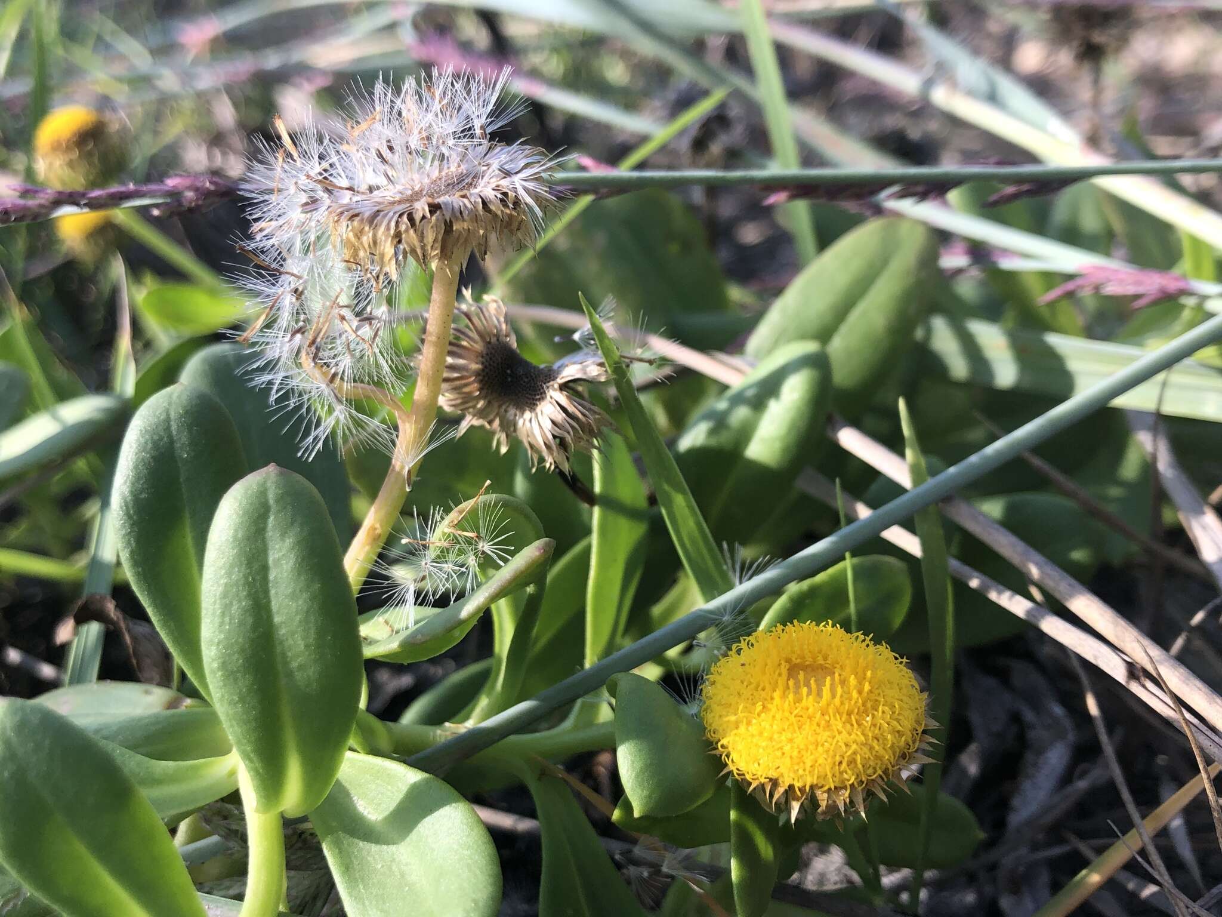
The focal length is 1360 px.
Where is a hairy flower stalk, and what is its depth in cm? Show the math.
Position in the image: (366, 247)
Edges: (354, 584), (435, 71)
Apparent size = √((435 − 354)² + (584 − 71)²) = 519 px
Physical size ≈ 4.8 cm
Distance = focal length × physical size / apparent size = 1360 × 4.8 / 519 = 12.6 cm
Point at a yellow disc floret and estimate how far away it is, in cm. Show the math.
Position in the image: (814, 716)
Edges: (701, 696), (926, 740)
Apparent size = √((926 − 701)² + (740 − 696)²) = 229 px
Physical size ≈ 1.9 cm
Distance = focal length × physical size / apparent size = 1360 × 1.9 / 229 = 11.3 cm
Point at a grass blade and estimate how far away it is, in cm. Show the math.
Position in the image: (936, 637)
Edges: (900, 399), (914, 905)
Apparent size = √((914 − 900)² + (905 − 399)²) = 506 px
Physical size ≈ 5.0 cm
Distance = focal length × physical size / apparent size = 1360 × 5.0 / 506 = 13.4 cm
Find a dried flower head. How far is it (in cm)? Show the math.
Position in the image: (404, 177)
Edges: (248, 192), (554, 160)
Apparent size = √((554 − 248)² + (192 − 160)²) = 308 px
Physical size ≈ 2.7 cm
Distance = focal length × physical size / apparent size = 1360 × 2.7 / 308 = 11.9 cm
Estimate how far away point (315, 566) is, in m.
0.11
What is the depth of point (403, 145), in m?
0.12
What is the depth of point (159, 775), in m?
0.12
